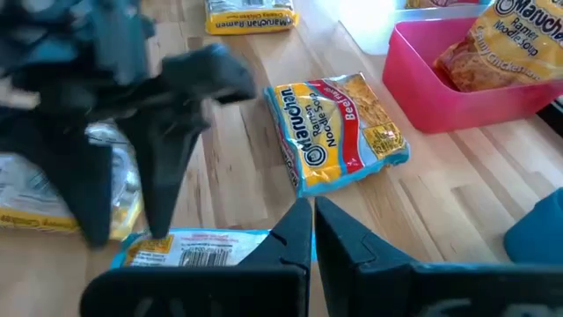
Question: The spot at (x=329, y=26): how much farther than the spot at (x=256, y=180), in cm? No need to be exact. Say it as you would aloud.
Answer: Seventeen centimetres.

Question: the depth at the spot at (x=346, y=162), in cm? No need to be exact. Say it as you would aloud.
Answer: Twenty-five centimetres.

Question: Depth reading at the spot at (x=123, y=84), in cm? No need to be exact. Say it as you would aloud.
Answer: Fifteen centimetres.

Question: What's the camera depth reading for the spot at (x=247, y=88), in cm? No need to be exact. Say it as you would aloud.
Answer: Sixteen centimetres.

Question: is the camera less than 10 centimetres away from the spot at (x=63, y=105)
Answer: No.

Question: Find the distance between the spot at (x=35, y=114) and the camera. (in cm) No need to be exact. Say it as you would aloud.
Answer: Seventeen centimetres.

